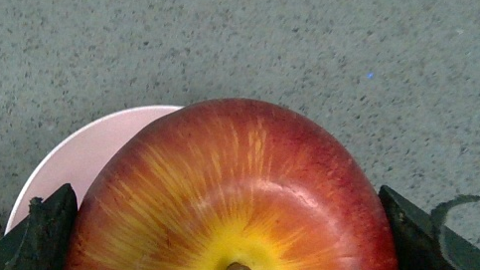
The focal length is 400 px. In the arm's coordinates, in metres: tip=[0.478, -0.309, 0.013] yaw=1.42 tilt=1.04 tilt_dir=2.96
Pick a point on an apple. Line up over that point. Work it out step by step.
Apple: pixel (231, 232)
Spot straight below the gripper: (225, 200)
Error right in the picture ≈ -0.004 m
Error up in the picture ≈ -0.015 m
Picture right, in the arm's axes = (cos(yaw), sin(yaw)) = (cos(1.42), sin(1.42)) = (0.150, 0.989)
Picture up, in the arm's axes = (-sin(yaw), cos(yaw)) = (-0.989, 0.150)
Move = error right · picture right + error up · picture up = -0.004 · (0.150, 0.989) + (-0.015) · (-0.989, 0.150) = (0.014, -0.006) m
Target = tip + move = (0.478, -0.309) + (0.014, -0.006) = (0.492, -0.315) m
Distance to move = √(0.014² + (-0.006)²) = 0.015 m
Lined up before the move (within 0.02 m)? 0.015 < 0.02, so yes
